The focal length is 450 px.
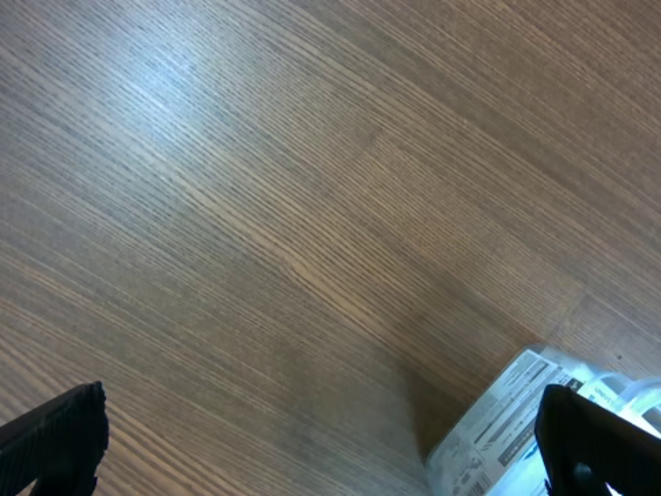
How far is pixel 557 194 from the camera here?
0.893ft

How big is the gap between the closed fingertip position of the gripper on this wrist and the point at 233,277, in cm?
17.1

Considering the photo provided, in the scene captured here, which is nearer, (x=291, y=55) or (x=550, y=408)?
(x=550, y=408)

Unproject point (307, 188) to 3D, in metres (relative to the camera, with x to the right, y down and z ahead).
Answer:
(-0.013, -0.034, 0.257)

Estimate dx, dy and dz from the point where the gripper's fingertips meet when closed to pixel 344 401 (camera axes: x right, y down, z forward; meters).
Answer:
(0.011, 0.058, 0.173)

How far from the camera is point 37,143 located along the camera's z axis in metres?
0.241

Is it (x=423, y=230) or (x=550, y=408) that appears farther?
(x=423, y=230)

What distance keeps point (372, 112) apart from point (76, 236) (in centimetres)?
18.1

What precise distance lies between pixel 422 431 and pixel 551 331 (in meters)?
0.102

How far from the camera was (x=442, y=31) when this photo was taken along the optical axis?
25.8 centimetres

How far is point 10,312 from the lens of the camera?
246 mm

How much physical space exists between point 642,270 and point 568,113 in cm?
11.0

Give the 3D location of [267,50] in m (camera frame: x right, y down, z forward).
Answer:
(-0.035, -0.111, 0.250)

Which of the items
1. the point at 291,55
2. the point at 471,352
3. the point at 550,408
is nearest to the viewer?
the point at 550,408

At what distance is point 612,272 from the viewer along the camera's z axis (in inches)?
11.01

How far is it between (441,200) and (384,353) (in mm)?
97

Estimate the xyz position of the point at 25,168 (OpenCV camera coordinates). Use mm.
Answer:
(-167, -43, 241)

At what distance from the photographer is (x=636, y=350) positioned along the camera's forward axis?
285mm

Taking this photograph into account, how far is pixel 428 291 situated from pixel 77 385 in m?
0.211

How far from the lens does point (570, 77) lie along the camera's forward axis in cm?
26.8

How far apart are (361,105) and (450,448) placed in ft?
0.695

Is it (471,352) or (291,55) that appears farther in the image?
(471,352)

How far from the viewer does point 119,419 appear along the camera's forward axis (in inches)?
10.08

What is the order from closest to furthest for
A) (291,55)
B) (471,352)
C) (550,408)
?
(550,408) < (291,55) < (471,352)

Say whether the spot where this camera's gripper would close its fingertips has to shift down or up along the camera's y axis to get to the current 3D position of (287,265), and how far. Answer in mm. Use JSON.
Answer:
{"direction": "up", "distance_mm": 24}

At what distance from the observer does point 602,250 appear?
27.8cm

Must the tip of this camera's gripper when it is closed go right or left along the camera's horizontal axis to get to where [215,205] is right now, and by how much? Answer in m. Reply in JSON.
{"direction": "left", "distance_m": 0.063}
